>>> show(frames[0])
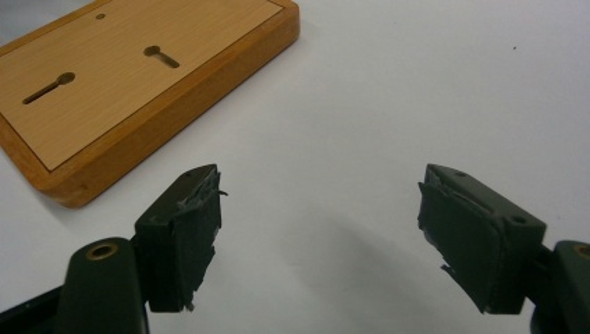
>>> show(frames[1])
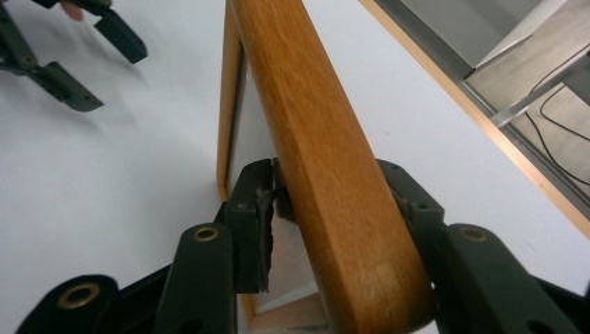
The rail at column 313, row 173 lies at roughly 7.2 cm from the camera.
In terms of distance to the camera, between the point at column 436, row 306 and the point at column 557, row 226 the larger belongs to the point at column 557, row 226.
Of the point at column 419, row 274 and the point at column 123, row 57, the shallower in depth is the point at column 419, row 274.
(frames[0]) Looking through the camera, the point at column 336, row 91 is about 17.8 cm away.
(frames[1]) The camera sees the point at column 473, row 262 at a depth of 6.0 cm.
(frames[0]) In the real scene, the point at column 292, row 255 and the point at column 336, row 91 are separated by 9.9 cm, point to point.
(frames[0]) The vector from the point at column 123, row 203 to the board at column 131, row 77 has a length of 6.7 cm.
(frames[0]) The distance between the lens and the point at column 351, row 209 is 13.8 cm.
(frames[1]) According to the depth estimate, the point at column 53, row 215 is 20.3 cm from the camera.
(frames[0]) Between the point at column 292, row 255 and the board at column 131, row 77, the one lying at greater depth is the board at column 131, row 77.
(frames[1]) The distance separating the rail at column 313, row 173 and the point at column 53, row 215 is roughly 21.5 cm.
